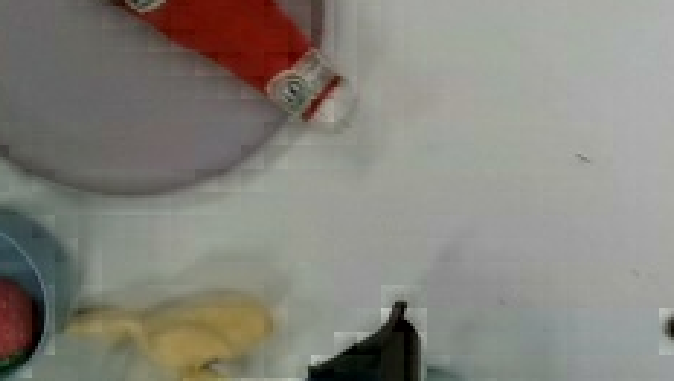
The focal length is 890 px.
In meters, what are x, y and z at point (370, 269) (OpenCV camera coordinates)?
(0.021, 0.049, 0.558)

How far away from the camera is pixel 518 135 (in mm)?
558

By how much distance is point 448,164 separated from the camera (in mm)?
561

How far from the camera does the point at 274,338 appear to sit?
1.817ft

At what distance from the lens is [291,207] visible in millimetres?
558

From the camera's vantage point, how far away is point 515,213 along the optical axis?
555 mm

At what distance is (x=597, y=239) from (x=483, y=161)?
0.285 ft

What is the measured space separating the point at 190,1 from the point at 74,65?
9.2 cm

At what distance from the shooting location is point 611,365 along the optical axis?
53.7 cm

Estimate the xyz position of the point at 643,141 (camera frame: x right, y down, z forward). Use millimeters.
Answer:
(193, -31, 549)

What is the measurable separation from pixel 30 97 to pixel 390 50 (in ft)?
0.695

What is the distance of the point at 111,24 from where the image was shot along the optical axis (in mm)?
537

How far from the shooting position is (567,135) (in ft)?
1.820

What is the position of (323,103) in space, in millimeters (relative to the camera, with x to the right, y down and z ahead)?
(-7, -49, 507)

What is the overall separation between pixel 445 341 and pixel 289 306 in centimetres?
9.9

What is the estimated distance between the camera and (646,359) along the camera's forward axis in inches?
21.02

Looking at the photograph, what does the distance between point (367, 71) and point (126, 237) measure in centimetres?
17.9

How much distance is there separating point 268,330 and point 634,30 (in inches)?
11.56
